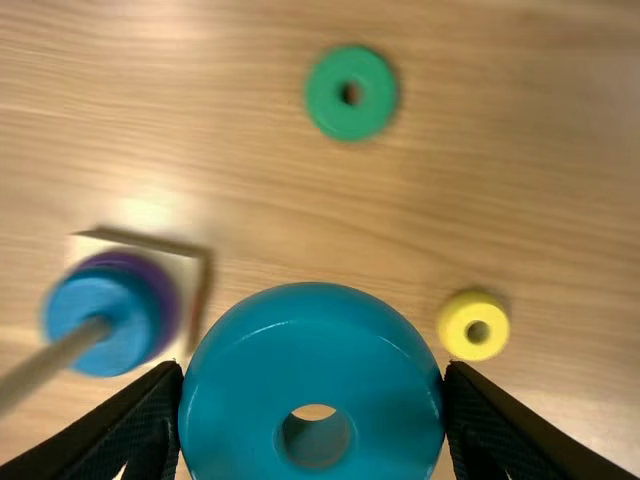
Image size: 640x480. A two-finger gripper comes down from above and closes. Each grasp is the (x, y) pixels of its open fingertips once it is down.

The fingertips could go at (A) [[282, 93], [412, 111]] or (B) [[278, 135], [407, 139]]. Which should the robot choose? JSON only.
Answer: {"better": "A", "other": "slips"}

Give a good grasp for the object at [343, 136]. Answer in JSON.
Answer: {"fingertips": [[294, 65], [399, 130]]}

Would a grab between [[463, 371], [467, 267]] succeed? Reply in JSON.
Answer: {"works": true}

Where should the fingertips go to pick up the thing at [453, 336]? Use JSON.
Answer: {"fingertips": [[431, 353], [503, 287]]}

